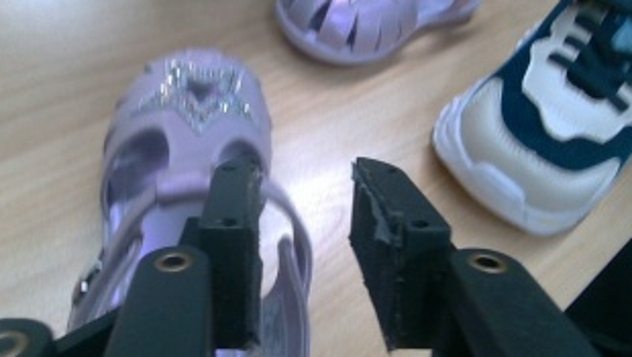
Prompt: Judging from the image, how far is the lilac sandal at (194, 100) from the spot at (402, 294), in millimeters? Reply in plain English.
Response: The lilac sandal at (194, 100) and the spot at (402, 294) sit about 112 mm from each other.

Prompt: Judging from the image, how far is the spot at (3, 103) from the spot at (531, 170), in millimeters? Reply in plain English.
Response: The spot at (3, 103) and the spot at (531, 170) sit about 241 mm from each other.

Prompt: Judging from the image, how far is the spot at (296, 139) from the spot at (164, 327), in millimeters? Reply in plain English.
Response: The spot at (296, 139) and the spot at (164, 327) sit about 179 mm from each other.

